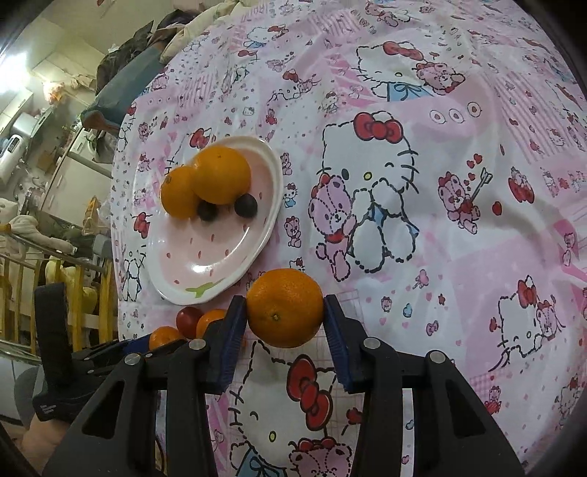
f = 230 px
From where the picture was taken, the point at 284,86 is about 243 mm away.
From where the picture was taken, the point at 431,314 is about 115 mm away.
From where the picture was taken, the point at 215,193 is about 207 mm away.
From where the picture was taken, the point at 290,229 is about 191 mm away.
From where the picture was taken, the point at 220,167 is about 200 mm away.
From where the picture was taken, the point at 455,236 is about 127 mm away.
